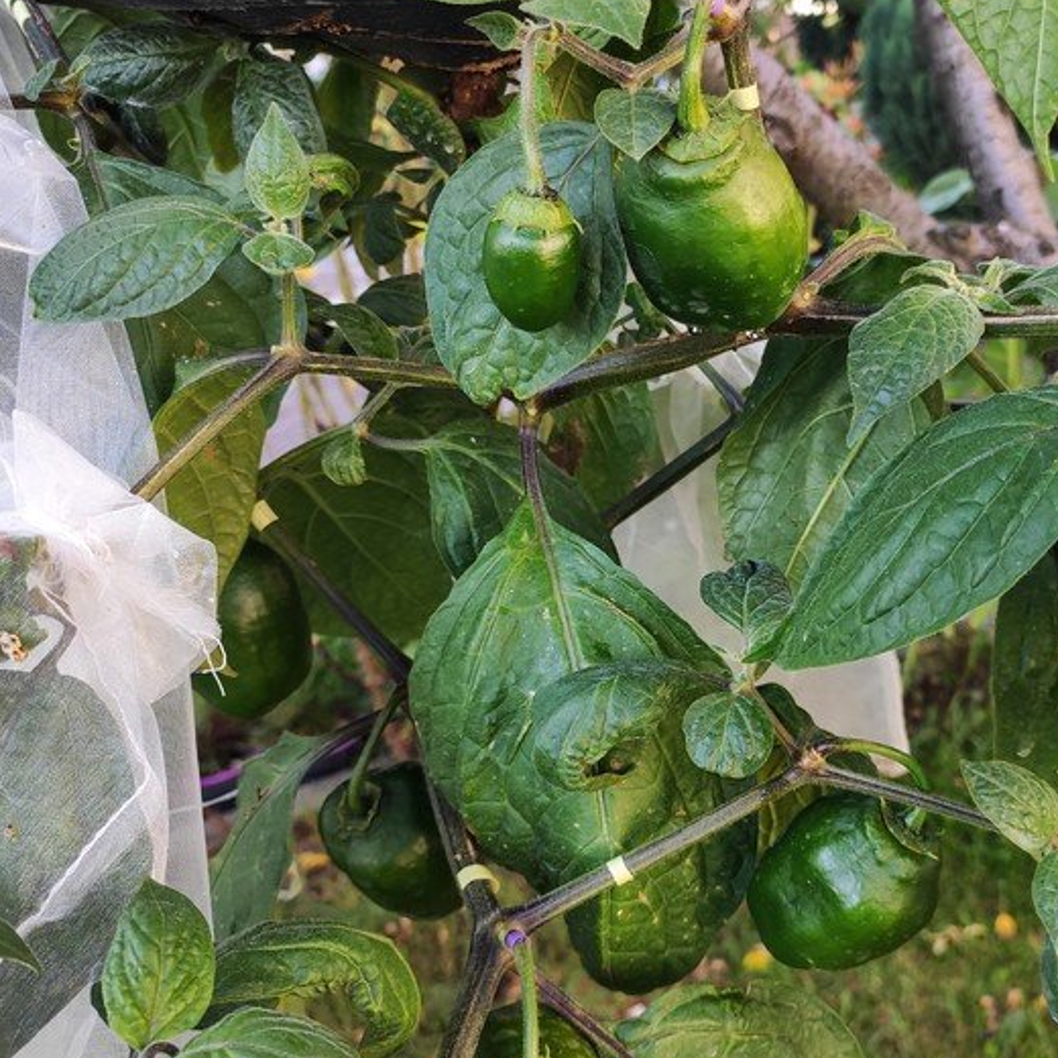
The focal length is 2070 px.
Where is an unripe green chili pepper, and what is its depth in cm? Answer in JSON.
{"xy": [713, 210], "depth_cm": 46.4}
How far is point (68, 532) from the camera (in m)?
0.49
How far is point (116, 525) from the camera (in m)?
0.50
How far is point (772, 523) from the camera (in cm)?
56.0
